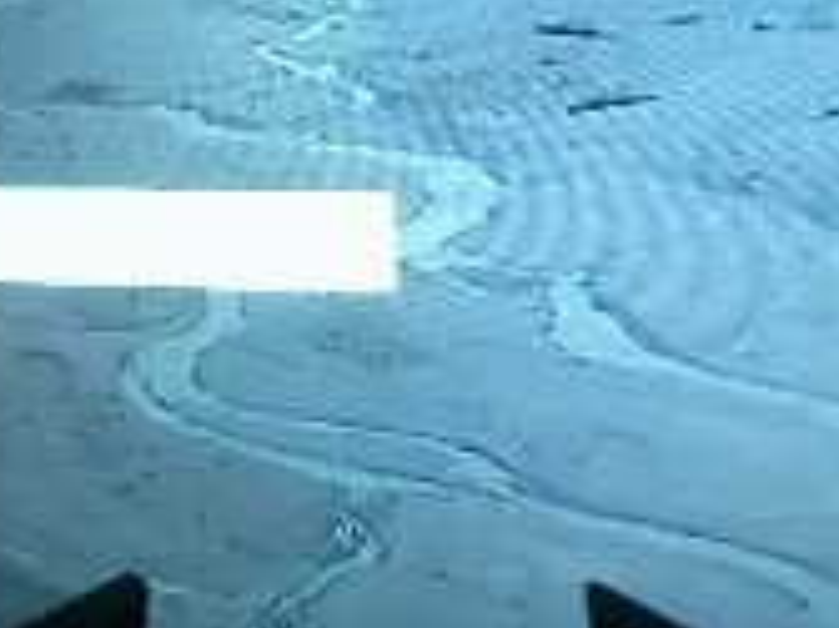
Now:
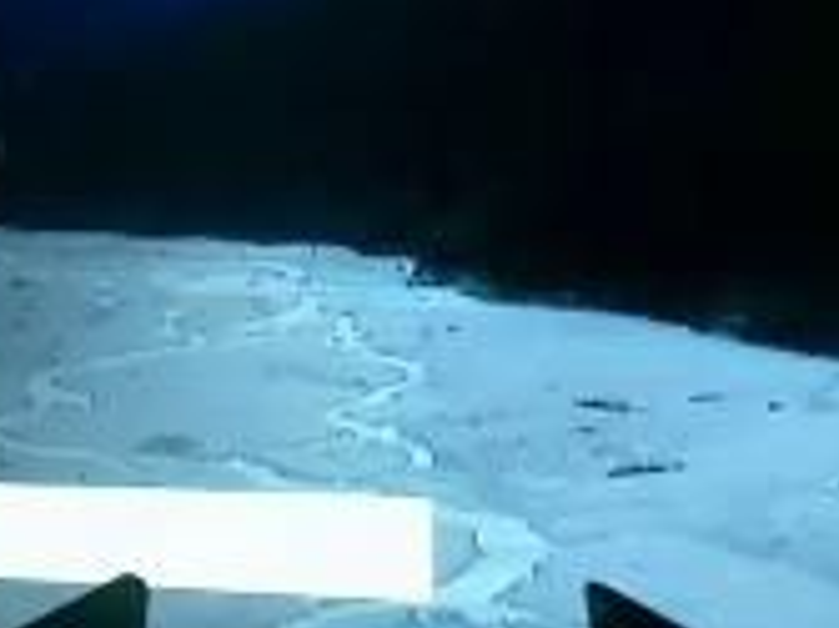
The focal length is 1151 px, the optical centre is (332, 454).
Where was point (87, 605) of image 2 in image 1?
on the gripper
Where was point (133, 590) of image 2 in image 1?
on the gripper
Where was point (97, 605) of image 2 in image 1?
on the gripper
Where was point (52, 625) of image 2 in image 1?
on the gripper
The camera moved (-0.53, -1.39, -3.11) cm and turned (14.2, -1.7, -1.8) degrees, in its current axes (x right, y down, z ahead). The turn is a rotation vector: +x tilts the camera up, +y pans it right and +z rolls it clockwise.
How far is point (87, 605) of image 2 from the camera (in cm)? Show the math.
Match in image 1: it moves with the camera, so can't triangulate
Estimated depth ≈ 15.1 cm
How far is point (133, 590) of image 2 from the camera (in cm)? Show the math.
Match in image 1: it moves with the camera, so can't triangulate
Estimated depth ≈ 16.0 cm
